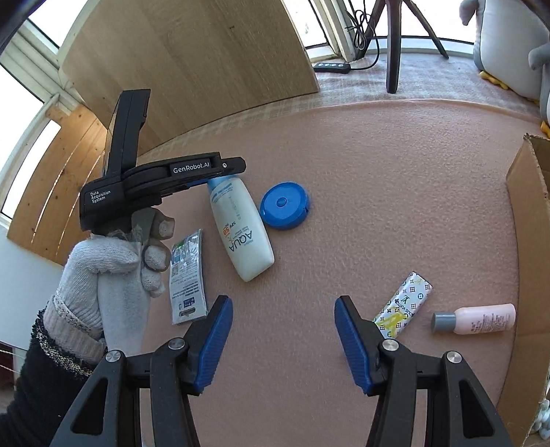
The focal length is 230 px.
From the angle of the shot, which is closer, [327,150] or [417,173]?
[417,173]

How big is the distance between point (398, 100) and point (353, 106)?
63 mm

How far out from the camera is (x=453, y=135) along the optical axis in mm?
178

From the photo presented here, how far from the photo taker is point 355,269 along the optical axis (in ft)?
0.57

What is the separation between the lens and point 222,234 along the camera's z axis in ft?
0.73

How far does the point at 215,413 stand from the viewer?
16.0 cm

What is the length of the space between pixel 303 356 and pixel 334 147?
8.38 inches

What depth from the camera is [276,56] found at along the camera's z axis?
27.1cm

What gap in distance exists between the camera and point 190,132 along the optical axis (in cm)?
43.2

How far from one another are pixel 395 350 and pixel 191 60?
1.447 ft

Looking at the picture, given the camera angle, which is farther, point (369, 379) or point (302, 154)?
point (302, 154)

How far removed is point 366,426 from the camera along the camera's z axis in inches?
4.27

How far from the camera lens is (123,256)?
0.14 m

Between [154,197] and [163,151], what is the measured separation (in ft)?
1.24

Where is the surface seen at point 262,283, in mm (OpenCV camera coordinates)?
(-11, 55, 204)

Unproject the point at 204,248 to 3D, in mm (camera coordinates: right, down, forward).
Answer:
(-83, 29, 258)

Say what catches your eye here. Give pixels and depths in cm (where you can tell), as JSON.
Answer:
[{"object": "blue round case", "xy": [284, 205], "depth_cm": 21.7}, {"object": "flat sachet", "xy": [188, 277], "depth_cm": 23.7}, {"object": "patterned lighter", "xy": [405, 305], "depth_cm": 13.4}, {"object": "small pink bottle", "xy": [480, 319]}, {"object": "cardboard box", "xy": [531, 244]}, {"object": "white AQUA sunscreen bottle", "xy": [241, 229], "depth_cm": 21.2}]

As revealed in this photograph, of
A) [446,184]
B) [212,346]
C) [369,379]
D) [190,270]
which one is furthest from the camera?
[190,270]
